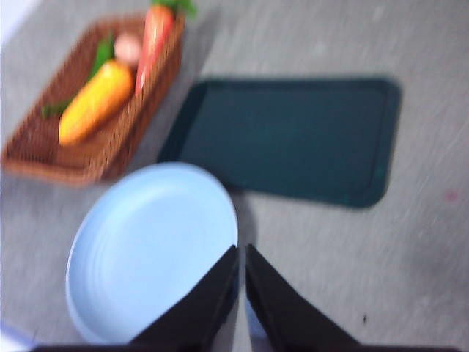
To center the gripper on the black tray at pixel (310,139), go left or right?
Right
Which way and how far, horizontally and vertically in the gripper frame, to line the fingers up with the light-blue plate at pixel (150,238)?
10.3 cm to the left / 13.2 cm down
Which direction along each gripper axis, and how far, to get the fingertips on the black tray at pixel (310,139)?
7.7 cm to the right / 2.3 cm down / 24.8 cm forward
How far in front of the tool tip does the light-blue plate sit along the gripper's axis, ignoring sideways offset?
22.2 cm
